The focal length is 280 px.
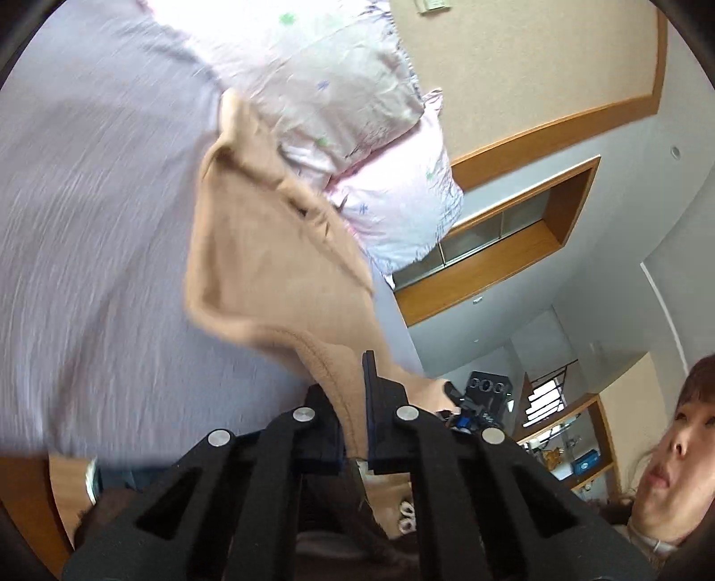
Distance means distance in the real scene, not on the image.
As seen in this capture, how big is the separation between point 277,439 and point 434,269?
7.517 feet

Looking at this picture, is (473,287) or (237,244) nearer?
(237,244)

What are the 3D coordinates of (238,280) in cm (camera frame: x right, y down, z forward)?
(-8.0, -0.8, 17.7)

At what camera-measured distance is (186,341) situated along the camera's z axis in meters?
0.114

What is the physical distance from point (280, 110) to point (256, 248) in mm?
289

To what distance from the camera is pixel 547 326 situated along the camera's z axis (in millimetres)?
4347

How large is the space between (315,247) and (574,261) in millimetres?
3380

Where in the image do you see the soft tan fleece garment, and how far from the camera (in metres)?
(273,268), 0.234 metres

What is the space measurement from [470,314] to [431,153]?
210.1 cm

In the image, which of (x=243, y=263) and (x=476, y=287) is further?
(x=476, y=287)

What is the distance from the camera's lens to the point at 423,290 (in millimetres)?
2253

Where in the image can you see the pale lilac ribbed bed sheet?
[90,224]

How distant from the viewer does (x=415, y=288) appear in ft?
7.513

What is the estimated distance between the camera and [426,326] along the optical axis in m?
2.298

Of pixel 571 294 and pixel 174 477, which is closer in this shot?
pixel 174 477

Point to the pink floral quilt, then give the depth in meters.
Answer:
[358, 116], 0.444 meters

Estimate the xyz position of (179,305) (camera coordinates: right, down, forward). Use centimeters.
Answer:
(-8.9, 0.7, 12.0)

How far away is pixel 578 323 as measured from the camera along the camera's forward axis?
348.6cm

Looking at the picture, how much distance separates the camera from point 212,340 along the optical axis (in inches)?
5.19

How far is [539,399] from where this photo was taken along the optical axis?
14.827 ft
